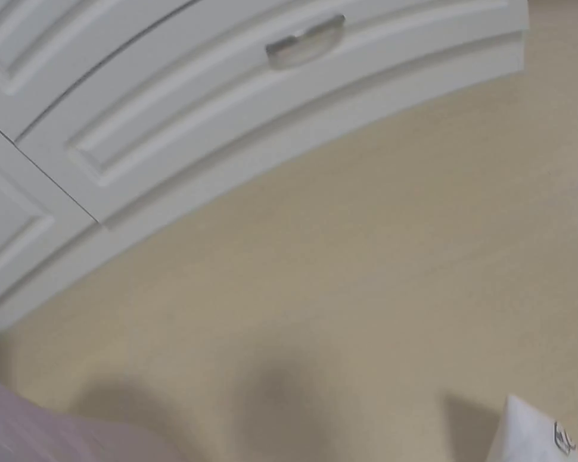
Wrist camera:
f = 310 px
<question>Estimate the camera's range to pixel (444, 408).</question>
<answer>22.1 centimetres.</answer>
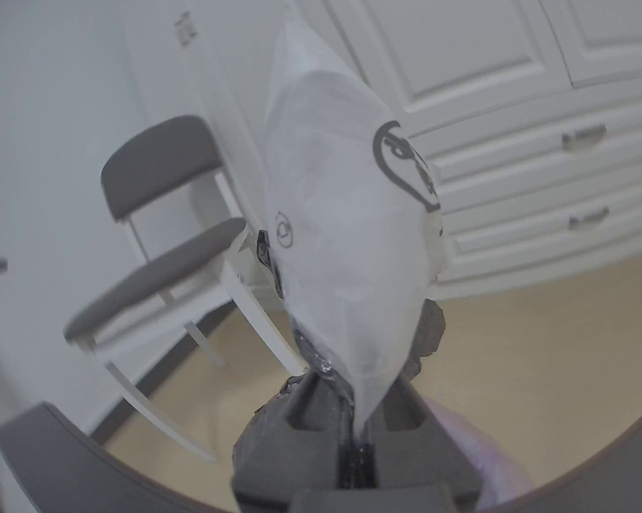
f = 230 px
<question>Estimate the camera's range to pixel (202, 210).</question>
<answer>80.0 centimetres.</answer>
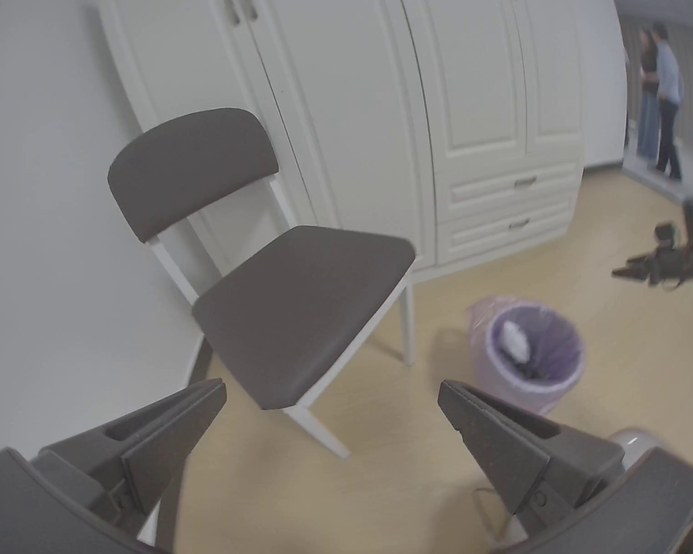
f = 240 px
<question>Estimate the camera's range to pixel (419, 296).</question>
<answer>92.7 centimetres.</answer>
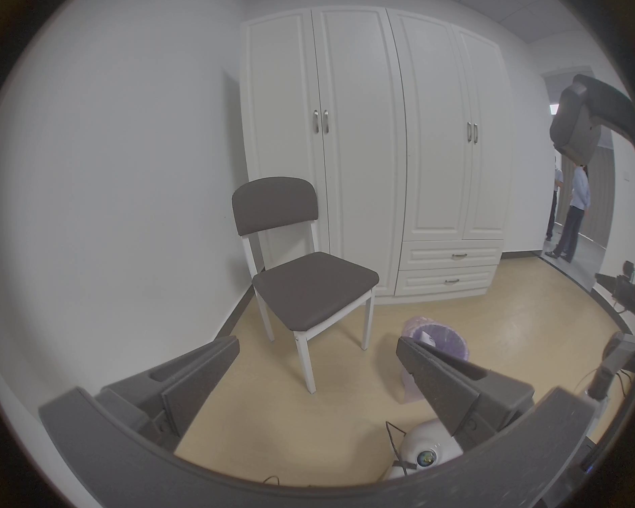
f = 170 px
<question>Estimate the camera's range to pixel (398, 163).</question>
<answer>73.7 centimetres.</answer>
